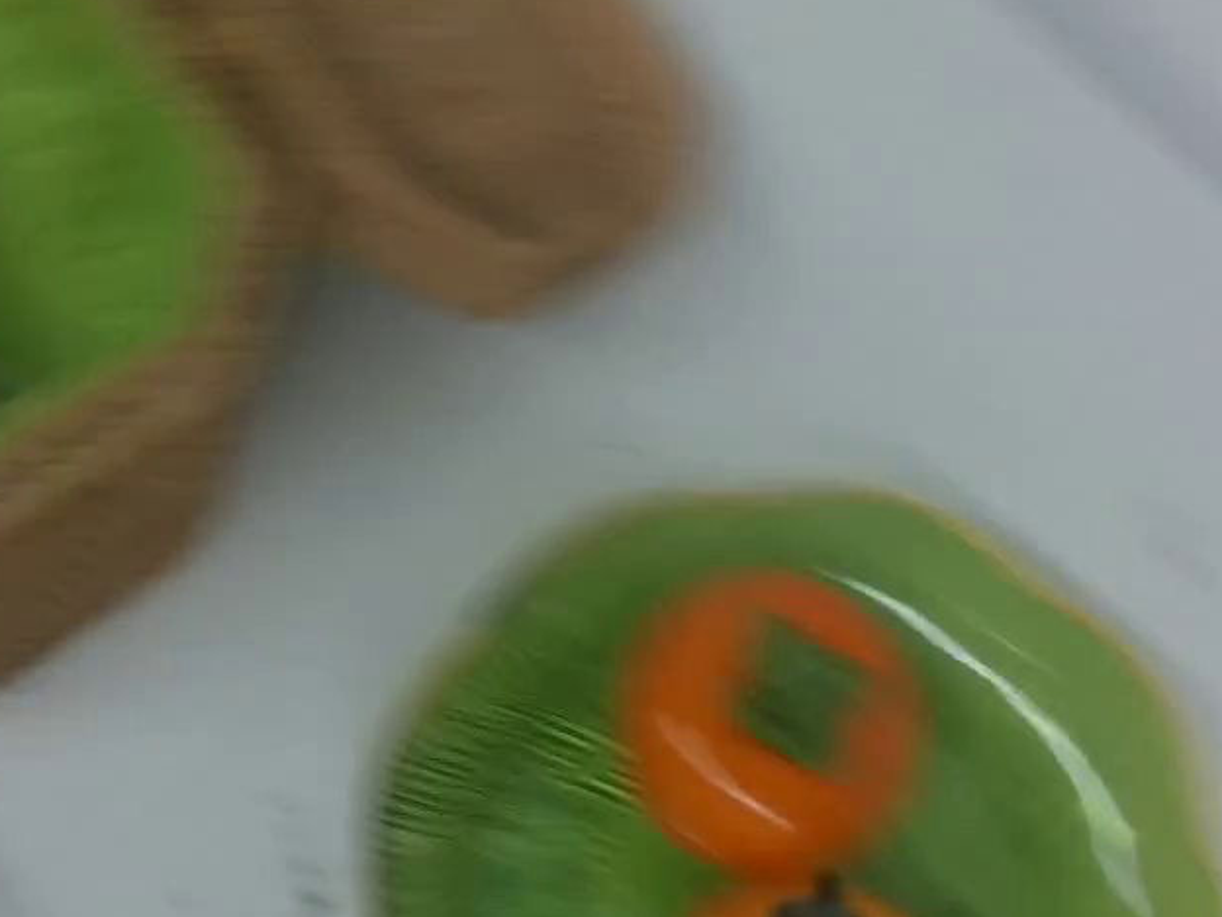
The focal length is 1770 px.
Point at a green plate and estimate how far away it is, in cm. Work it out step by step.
Pixel: (1042, 863)
Opposite edges: (378, 886), (1215, 877)
Apparent size = √((1215 − 378)² + (886 − 877)²) = 837 px
True size ≈ 24.3 cm
Distance = focal length × true size / apparent size = 1770 × 24.3 / 837 = 51.4 cm
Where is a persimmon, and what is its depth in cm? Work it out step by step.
Pixel: (772, 700)
Opposite edges: (635, 655), (907, 790)
Apparent size = √((907 − 635)² + (790 − 655)²) = 304 px
True size ≈ 8.3 cm
Distance = focal length × true size / apparent size = 1770 × 8.3 / 304 = 48.3 cm
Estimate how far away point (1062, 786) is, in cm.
52.4
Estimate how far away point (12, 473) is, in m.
0.392
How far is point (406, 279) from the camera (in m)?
0.510
